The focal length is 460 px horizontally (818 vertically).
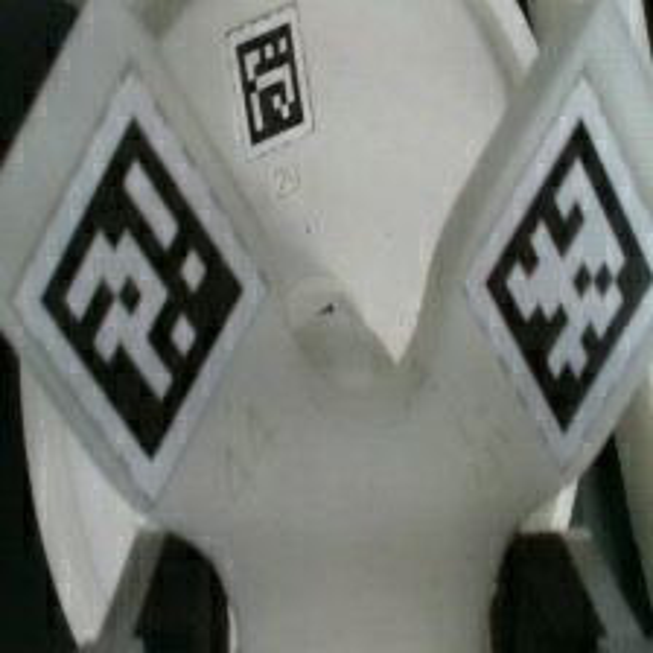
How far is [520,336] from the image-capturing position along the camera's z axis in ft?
0.199

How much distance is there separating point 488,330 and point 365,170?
0.120 meters

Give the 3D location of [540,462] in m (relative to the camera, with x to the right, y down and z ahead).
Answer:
(0.029, 0.011, 0.063)

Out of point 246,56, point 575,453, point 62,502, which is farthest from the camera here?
point 246,56

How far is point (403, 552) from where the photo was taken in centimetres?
6.4

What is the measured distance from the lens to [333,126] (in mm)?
172

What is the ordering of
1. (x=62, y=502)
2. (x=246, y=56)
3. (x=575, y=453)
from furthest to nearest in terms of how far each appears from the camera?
1. (x=246, y=56)
2. (x=62, y=502)
3. (x=575, y=453)

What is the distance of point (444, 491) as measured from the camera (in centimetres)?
6.3

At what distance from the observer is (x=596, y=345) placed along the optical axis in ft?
0.201

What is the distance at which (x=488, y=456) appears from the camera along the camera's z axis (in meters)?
0.063

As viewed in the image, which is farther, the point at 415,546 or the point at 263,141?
the point at 263,141

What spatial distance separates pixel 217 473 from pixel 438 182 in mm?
137

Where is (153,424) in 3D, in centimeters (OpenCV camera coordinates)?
(-2.3, 0.7, 5.8)

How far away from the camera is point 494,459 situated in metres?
0.063

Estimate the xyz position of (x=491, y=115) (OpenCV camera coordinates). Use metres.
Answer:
(0.061, -0.044, 0.177)

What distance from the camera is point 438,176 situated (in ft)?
0.583

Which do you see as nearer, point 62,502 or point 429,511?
point 429,511

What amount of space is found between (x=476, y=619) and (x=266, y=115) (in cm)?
13.1

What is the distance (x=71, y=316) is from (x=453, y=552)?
0.053 m

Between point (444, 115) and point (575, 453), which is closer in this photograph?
point (575, 453)

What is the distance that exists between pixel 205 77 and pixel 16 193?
12.1cm

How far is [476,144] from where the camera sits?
0.583 ft

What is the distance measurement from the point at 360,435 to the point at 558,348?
0.027 m
